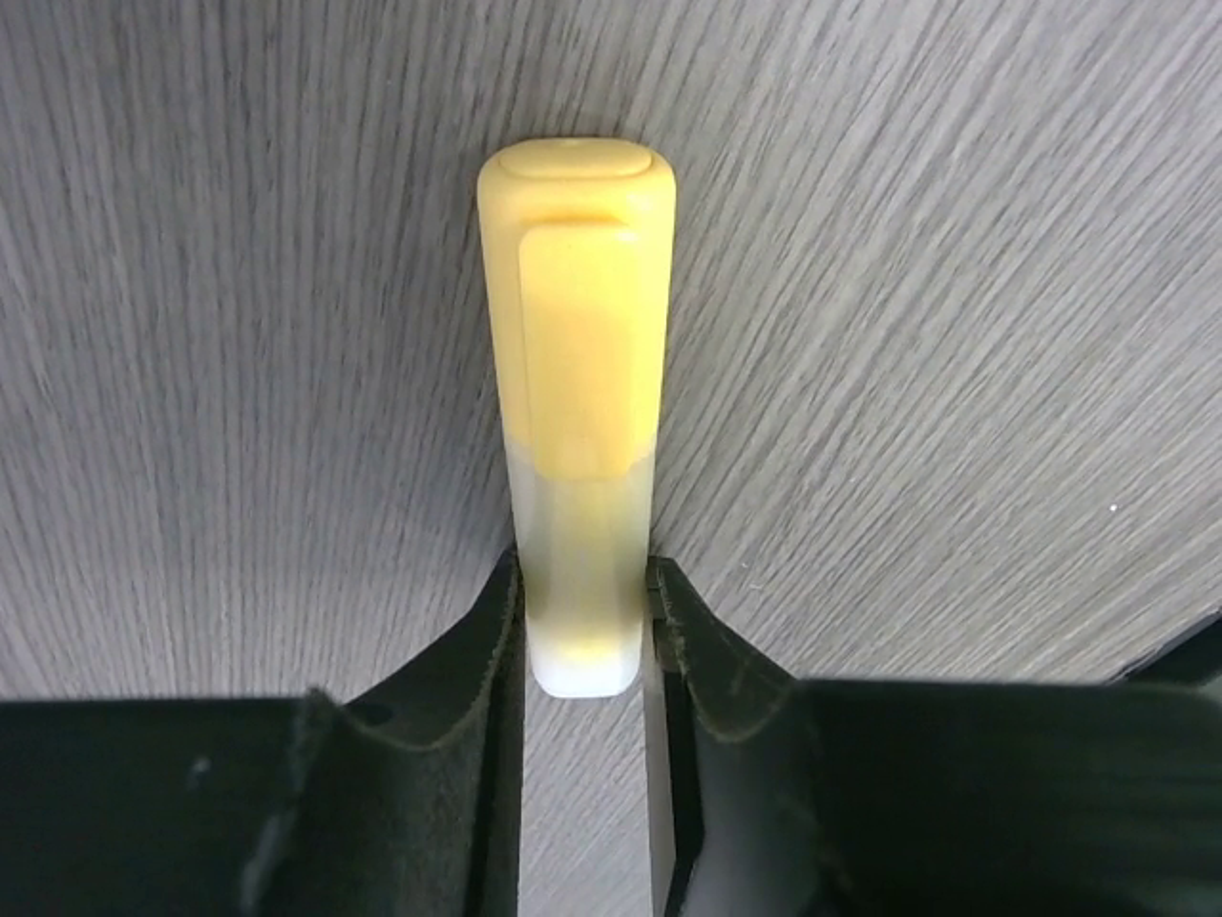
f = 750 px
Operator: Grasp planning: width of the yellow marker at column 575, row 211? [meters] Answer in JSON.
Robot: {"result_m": 0.02}
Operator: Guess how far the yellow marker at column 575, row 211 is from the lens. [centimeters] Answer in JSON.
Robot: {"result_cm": 9}
